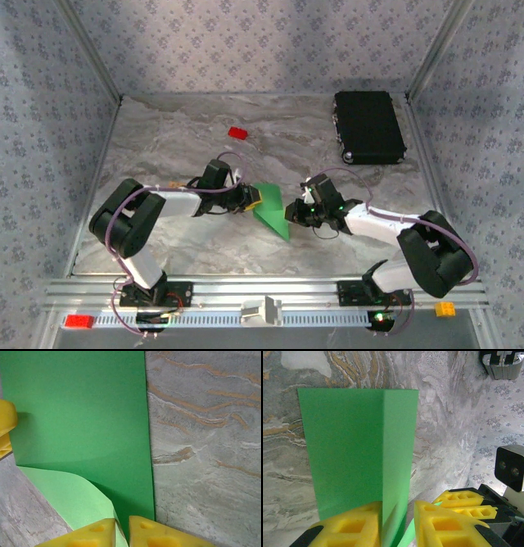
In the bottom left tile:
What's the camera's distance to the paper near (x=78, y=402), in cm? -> About 13.5cm.
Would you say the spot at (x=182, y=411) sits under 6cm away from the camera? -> No
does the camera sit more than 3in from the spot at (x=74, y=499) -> Yes
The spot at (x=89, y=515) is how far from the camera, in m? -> Approximately 0.154m.
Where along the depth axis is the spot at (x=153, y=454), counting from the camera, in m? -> It's roughly 0.115m from the lens.
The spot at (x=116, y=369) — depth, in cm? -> 11.8cm or so.
